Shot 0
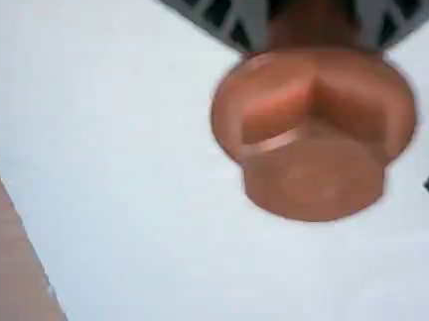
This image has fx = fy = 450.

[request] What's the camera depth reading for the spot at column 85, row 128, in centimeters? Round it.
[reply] About 25 centimeters
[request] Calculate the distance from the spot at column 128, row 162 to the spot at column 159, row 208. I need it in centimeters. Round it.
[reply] About 3 centimeters
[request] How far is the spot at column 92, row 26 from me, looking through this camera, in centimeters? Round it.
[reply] About 23 centimeters
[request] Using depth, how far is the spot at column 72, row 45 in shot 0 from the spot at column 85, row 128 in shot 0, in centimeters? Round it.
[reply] About 4 centimeters
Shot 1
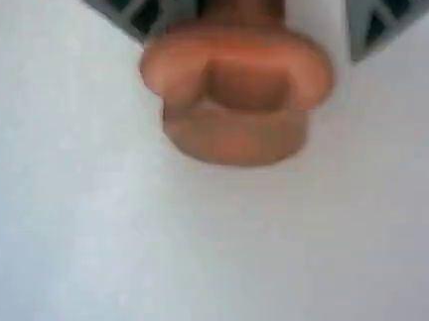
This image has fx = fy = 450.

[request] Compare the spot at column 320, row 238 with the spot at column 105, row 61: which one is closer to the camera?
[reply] The spot at column 105, row 61
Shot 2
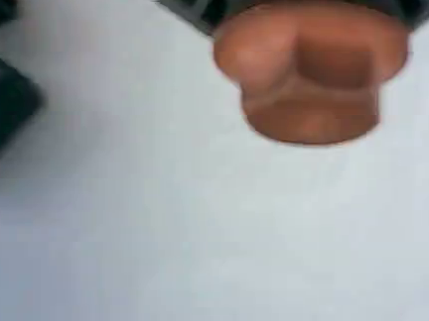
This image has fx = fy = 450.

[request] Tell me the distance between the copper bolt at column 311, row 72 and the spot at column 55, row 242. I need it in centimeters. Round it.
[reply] About 23 centimeters
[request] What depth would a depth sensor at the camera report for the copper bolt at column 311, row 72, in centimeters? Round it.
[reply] About 7 centimeters
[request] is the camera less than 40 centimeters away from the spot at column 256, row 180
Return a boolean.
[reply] True
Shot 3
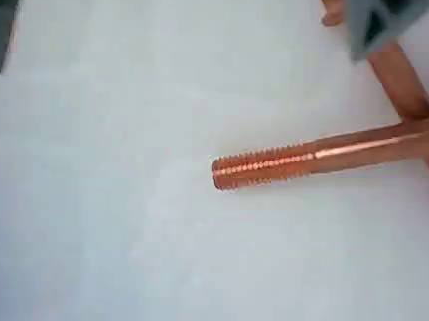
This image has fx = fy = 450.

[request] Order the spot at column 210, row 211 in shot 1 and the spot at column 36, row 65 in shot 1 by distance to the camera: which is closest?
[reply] The spot at column 36, row 65 in shot 1
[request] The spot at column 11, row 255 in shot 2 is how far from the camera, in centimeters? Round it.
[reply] About 26 centimeters
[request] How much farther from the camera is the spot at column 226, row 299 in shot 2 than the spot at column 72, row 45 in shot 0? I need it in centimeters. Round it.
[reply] 5 centimeters
